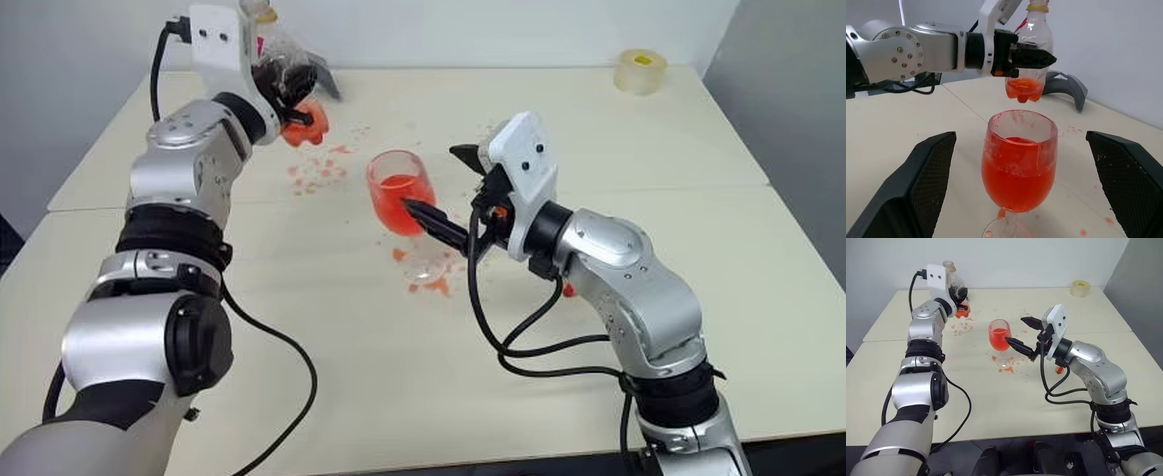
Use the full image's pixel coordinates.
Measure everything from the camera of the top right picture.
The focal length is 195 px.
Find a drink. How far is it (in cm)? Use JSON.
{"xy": [1019, 181], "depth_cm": 15.3}
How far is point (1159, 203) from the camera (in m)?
0.058
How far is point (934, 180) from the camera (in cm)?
7.3
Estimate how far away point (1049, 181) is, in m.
0.167
